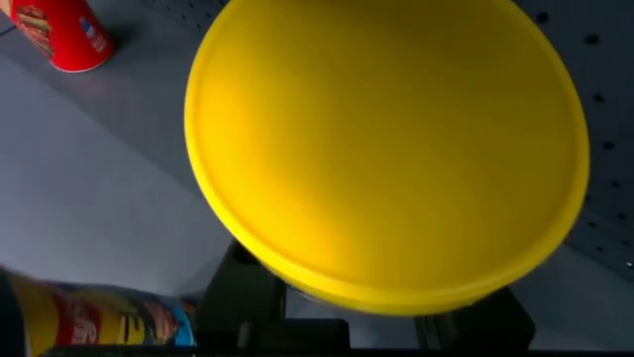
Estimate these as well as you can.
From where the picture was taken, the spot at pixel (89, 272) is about 0.256 m away.
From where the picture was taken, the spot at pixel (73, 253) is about 0.263 m away.
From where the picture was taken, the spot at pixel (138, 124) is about 0.318 m away.
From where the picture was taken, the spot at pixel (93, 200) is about 0.283 m away.
